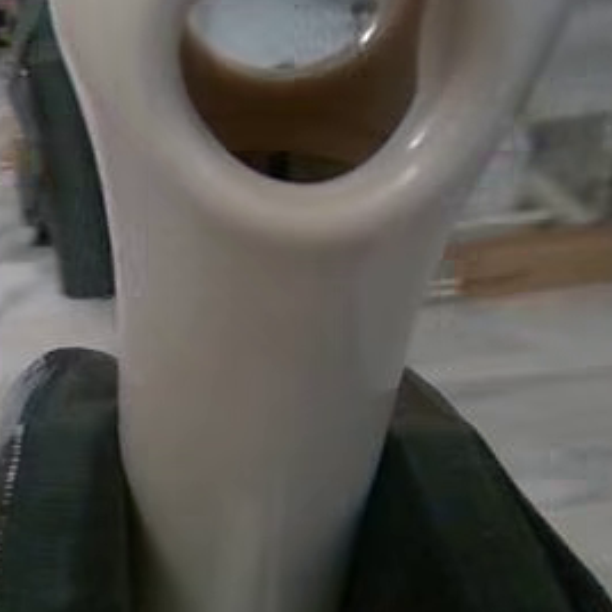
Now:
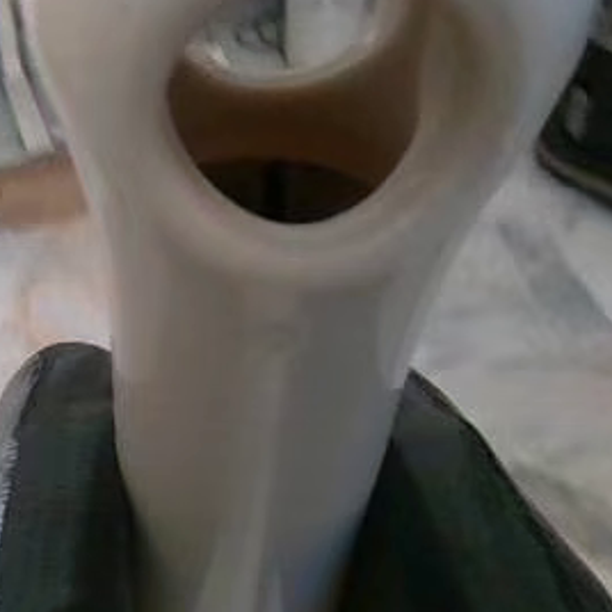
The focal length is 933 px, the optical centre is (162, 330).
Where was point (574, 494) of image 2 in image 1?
out of view
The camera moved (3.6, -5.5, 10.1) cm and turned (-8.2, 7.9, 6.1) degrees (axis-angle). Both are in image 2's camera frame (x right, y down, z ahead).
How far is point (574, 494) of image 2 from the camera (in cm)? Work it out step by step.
Same point in image 1: out of view, so can't triangulate
Estimated depth ≈ 102.8 cm
